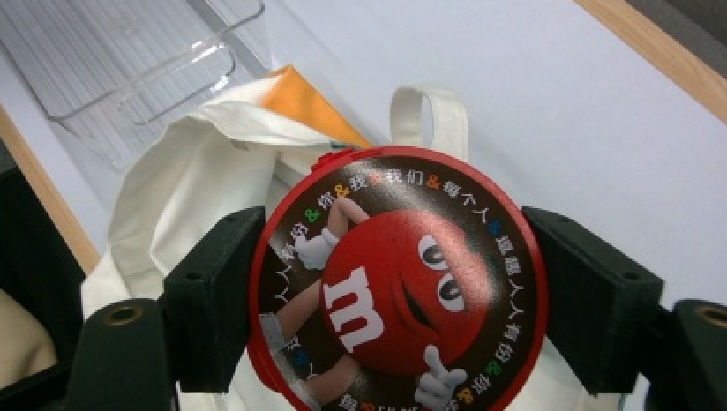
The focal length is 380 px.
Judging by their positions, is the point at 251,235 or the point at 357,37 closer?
the point at 251,235

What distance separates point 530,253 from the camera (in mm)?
82

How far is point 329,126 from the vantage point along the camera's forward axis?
273mm

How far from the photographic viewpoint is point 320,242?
3.24 inches

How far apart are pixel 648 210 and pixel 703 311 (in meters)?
0.321

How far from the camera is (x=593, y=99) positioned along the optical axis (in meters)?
0.360

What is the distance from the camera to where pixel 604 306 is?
67 mm

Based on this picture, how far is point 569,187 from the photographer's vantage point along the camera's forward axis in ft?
1.065

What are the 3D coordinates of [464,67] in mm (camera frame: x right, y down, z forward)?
(95, -129, 359)

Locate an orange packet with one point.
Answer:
[306,104]

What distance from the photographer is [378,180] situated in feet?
0.274

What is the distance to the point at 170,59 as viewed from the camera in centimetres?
33.1

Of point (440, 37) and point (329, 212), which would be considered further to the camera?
point (440, 37)

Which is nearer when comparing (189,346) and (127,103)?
(189,346)

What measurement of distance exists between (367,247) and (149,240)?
0.198m

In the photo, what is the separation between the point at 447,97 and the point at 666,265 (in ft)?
0.828

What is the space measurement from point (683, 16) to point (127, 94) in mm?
1653

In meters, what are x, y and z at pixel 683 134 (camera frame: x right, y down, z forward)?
(0.295, -0.065, 0.354)
